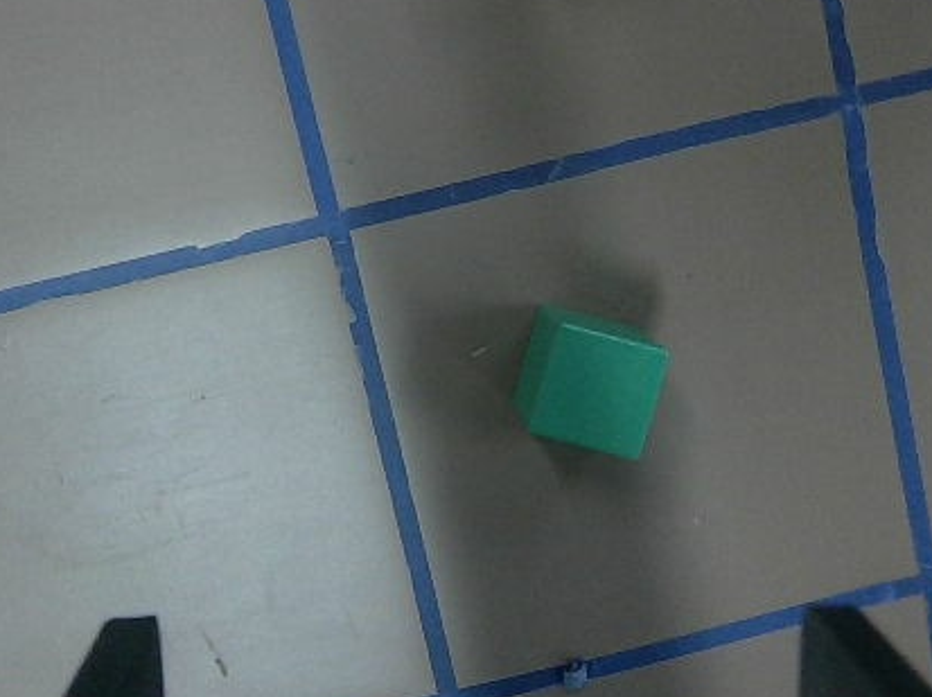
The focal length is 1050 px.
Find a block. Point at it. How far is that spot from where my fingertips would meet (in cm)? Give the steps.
Where the fingertips would meet: pixel (473, 634), depth ≈ 16.0 cm
Block: pixel (590, 391), depth ≈ 44.0 cm
Forward = object depth − fingertip depth = 44.0 − 16.0 = 28.0 cm
Right of the fingertips ≈ 7.1 cm
Down from the fingertips ≈ -0.2 cm
Total distance = √(forward² + right² + down²) = √(28.0² + 7.1² + (-0.2)²) = 28.9 cm
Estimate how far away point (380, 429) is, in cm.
48.8
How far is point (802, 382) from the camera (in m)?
0.49
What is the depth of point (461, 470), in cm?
49.2
